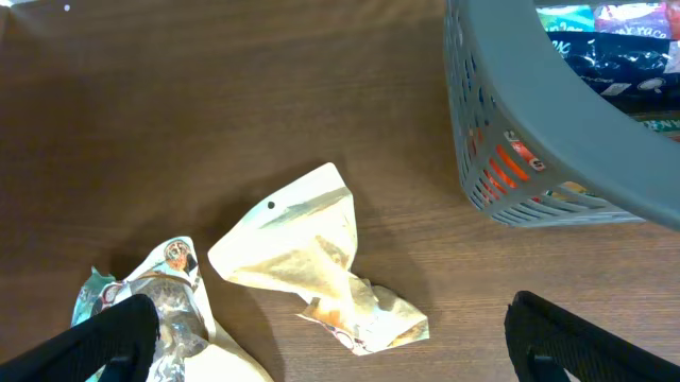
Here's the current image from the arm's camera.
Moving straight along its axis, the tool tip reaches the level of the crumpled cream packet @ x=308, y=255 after eight inches.
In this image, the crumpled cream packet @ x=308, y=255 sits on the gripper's left.
